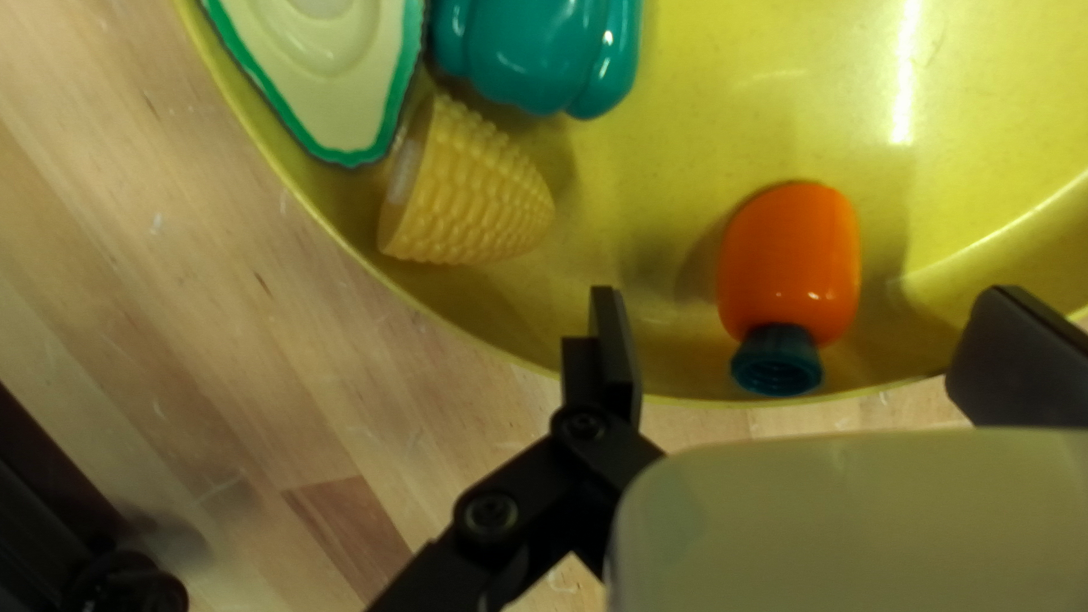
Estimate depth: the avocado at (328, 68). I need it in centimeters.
12.6cm
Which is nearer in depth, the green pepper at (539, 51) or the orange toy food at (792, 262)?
the green pepper
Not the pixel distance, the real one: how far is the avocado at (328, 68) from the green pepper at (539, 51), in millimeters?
45mm
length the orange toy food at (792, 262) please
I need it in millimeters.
54mm
